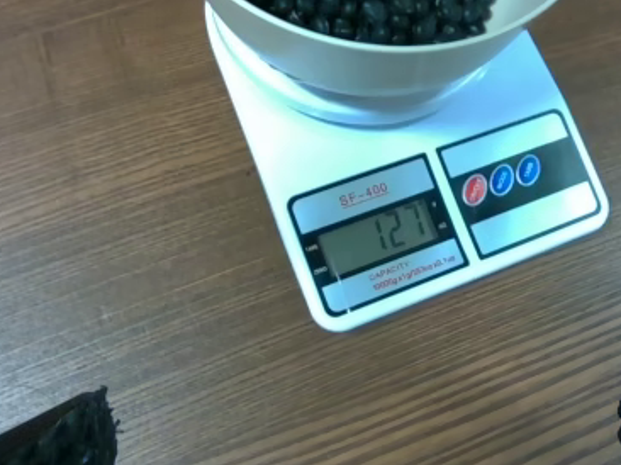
### Advance the TCP 27 cm along its approach direction: would it remain short of the scale seen at (382,155)? (Y/N)
N

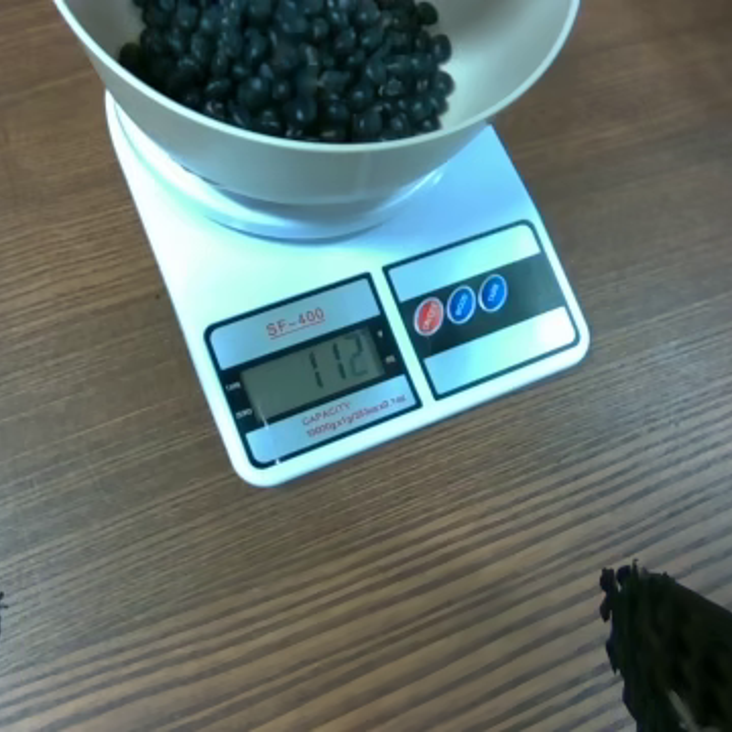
### Advance the TCP 30 cm along its approach direction: would it remain short of the scale seen at (480,336)? (Y/N)
N

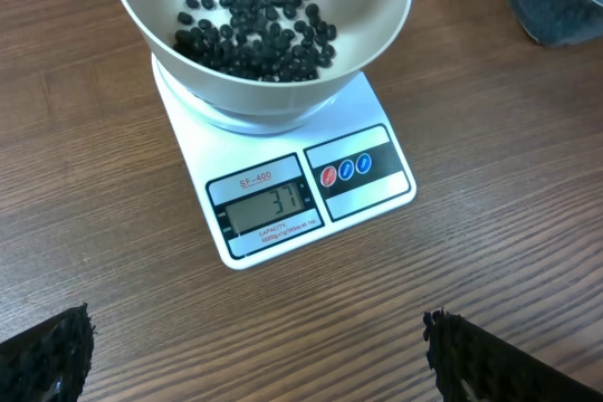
### Advance the TCP 21 cm along its approach direction: would it remain short of the display seen at (267,207)? (Y/N)
N

